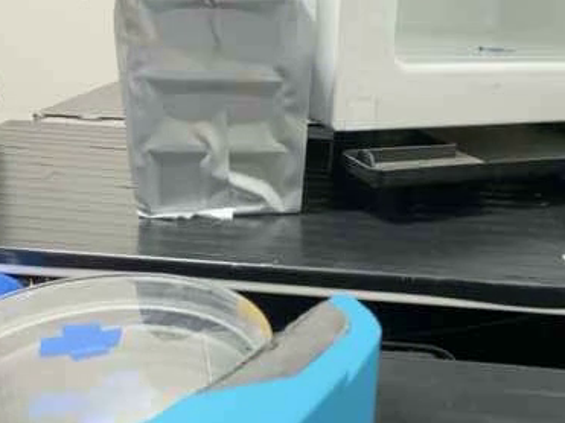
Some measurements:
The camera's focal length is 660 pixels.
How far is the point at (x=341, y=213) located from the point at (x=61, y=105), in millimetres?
404
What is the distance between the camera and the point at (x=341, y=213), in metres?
0.366
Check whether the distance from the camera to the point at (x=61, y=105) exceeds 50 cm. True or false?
True.
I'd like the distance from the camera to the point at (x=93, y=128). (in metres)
0.565
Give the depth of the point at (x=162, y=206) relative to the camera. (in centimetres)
35.7
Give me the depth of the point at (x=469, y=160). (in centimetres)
37.4
